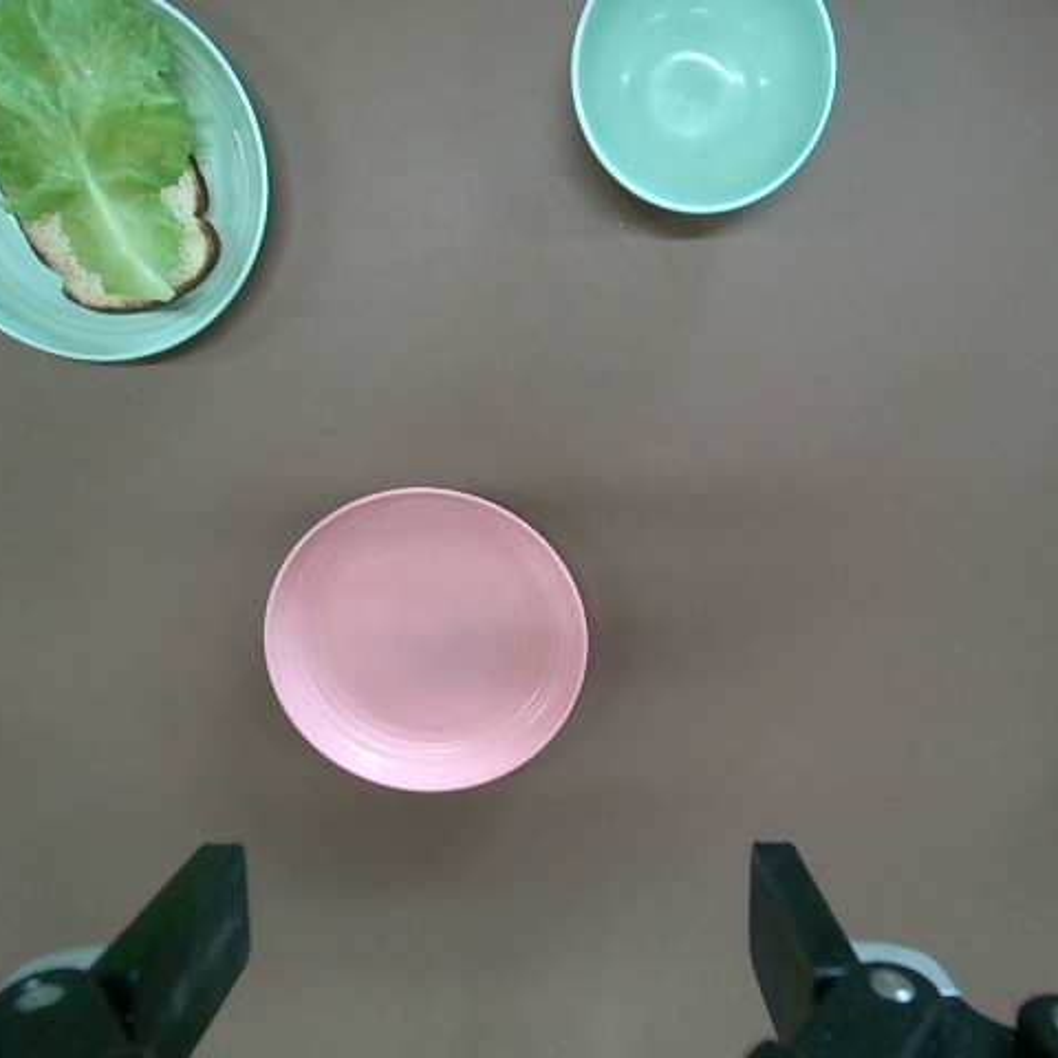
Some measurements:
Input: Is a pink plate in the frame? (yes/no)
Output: Yes.
